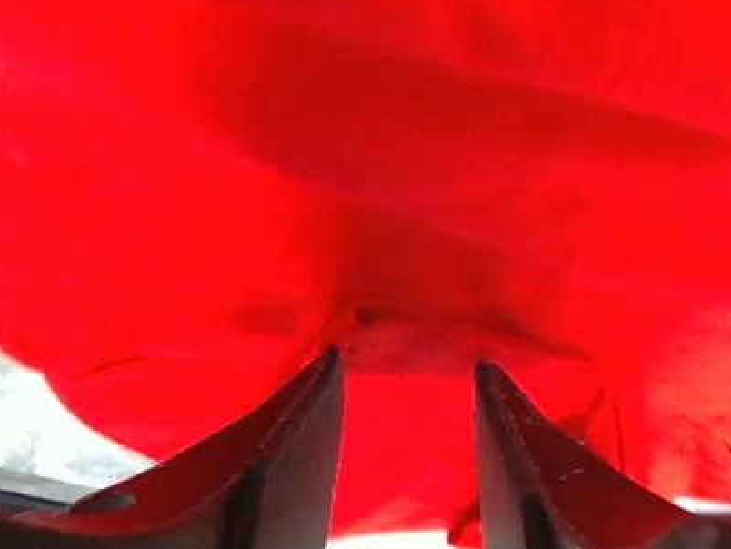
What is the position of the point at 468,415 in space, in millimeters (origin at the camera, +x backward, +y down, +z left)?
(-175, 35, -26)

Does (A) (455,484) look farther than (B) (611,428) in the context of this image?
Yes

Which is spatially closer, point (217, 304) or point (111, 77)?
point (111, 77)

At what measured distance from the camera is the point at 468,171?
0.119 metres

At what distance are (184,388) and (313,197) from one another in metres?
0.065

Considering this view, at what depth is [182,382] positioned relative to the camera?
0.539ft

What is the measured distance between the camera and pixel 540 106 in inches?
4.33

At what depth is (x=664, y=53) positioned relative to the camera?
100 millimetres

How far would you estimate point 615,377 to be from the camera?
16.8 centimetres

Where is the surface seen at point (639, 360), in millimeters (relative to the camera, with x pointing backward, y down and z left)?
(-164, 21, -65)

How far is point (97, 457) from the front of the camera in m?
0.205

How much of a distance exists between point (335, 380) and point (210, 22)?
0.067 metres

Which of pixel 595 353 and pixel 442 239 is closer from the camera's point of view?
pixel 442 239

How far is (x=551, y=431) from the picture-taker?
10.0cm

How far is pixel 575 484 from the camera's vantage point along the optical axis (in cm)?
8.1

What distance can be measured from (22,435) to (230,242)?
0.330 ft

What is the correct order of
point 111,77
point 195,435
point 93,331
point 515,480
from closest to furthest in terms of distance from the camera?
point 515,480 → point 111,77 → point 93,331 → point 195,435

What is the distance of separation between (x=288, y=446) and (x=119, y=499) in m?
0.025

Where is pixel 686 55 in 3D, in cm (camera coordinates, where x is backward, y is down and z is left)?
(-10.0, -3.2, -4.7)

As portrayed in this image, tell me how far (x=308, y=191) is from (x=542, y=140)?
0.040 metres

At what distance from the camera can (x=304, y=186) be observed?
122mm

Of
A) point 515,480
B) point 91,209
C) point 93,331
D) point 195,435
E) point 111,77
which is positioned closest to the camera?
point 515,480
